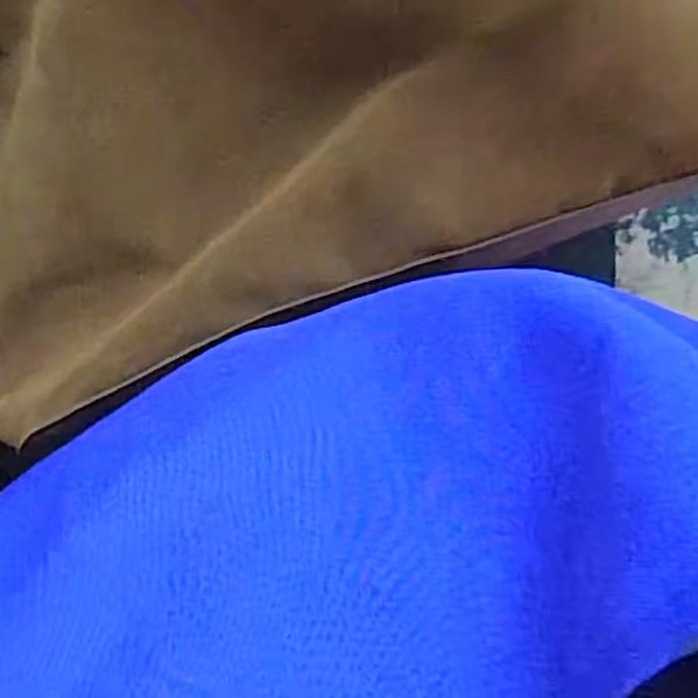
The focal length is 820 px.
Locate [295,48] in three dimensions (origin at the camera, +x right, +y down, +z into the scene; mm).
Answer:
(-22, -120, 315)

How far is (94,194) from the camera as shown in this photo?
0.292 metres

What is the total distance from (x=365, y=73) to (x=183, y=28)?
0.077 metres

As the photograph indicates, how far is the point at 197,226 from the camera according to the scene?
312mm

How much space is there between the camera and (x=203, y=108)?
0.302 m

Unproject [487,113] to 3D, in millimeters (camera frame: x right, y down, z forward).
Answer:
(49, -89, 311)

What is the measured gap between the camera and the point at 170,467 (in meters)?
0.222

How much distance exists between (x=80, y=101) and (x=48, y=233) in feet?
0.174

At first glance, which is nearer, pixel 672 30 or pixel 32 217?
pixel 32 217

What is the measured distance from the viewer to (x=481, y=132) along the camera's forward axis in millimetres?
310

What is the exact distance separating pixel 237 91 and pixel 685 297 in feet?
0.859

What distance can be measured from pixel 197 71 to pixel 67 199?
7.0 centimetres

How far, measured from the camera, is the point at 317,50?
319 millimetres

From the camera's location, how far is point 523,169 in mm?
312

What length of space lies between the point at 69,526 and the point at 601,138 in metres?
0.231

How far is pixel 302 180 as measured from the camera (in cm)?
29.2

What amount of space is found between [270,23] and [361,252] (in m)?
0.099

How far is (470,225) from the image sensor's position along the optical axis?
306 millimetres

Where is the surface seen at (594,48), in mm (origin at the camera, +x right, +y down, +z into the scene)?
(89, -114, 318)
